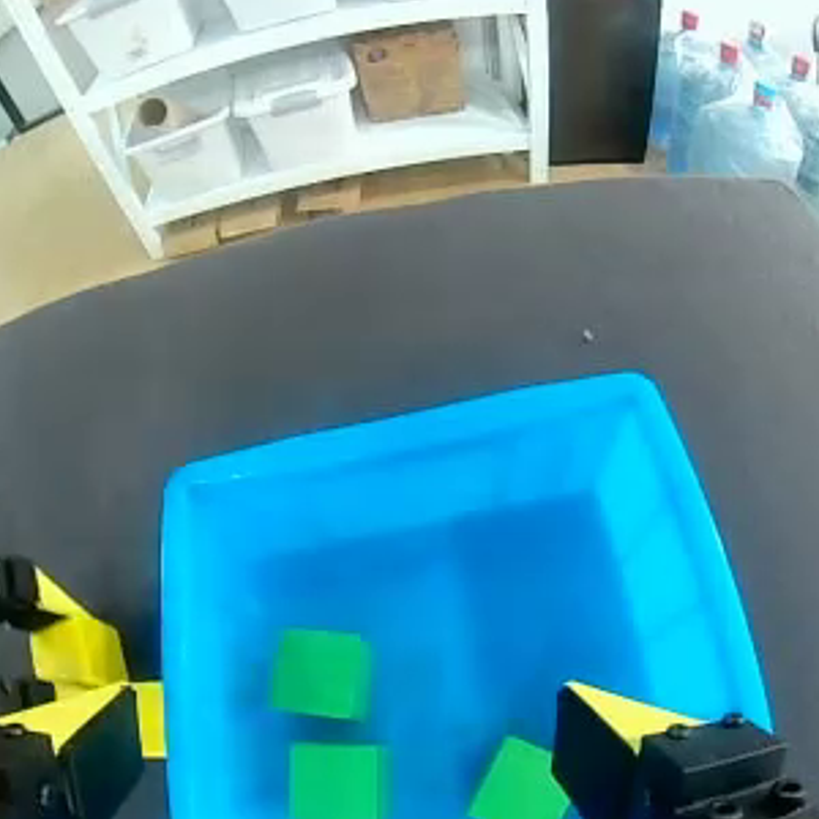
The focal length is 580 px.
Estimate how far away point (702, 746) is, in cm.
6.8
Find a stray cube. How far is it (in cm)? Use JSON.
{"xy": [323, 675], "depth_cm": 19.0}
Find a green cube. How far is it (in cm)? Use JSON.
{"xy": [522, 798], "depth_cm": 15.8}
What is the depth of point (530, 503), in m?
0.230
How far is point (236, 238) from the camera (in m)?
1.461
